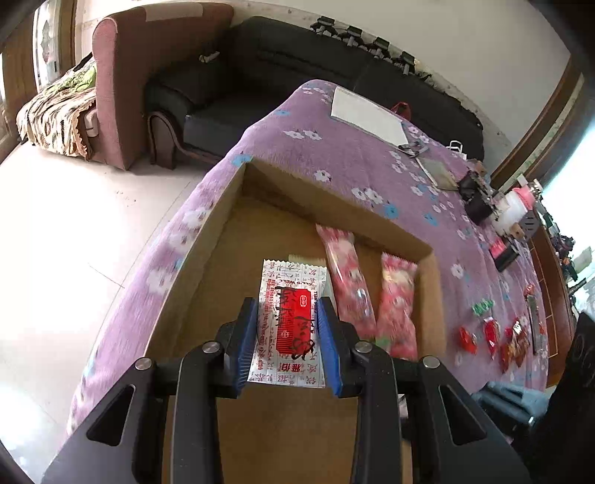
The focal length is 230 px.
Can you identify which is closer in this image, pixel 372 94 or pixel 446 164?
pixel 446 164

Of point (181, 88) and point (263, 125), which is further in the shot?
point (181, 88)

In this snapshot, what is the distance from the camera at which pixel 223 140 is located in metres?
0.948

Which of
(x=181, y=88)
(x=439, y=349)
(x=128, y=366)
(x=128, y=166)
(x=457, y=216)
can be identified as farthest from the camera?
(x=128, y=166)

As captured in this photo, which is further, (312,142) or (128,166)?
(128,166)

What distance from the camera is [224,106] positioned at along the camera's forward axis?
0.959 meters

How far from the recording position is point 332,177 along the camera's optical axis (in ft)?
0.849

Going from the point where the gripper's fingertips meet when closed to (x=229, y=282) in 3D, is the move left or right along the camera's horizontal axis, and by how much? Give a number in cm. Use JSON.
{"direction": "left", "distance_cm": 3.9}

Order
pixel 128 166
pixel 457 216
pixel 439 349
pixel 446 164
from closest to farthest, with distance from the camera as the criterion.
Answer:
pixel 439 349 → pixel 457 216 → pixel 446 164 → pixel 128 166

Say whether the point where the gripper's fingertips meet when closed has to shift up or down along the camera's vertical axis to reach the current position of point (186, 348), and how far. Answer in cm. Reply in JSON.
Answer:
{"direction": "down", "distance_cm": 2.9}

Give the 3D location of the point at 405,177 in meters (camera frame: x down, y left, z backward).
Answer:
(-0.113, -0.199, -0.337)

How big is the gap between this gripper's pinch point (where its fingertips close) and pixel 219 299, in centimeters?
4.7

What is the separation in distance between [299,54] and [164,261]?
140.1cm

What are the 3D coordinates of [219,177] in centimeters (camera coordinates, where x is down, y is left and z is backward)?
(-6.4, 6.4, -20.7)

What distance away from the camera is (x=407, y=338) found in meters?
0.165

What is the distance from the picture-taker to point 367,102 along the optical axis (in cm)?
46.5

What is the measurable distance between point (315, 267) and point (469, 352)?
0.252 metres

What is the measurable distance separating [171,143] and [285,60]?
80.4 cm

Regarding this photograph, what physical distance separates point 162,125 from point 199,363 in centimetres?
123.4

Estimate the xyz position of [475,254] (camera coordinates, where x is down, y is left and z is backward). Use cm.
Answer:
(1.8, -32.1, -29.2)

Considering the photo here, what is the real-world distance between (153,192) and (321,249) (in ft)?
3.819

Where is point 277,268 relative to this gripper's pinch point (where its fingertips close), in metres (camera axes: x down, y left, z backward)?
(-0.021, 0.005, -0.004)

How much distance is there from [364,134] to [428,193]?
0.158 metres

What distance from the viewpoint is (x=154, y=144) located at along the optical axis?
102.9 cm

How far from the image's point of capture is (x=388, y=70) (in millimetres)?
966

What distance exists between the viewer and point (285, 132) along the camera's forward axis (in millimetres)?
275

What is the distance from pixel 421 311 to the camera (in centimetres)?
18.7
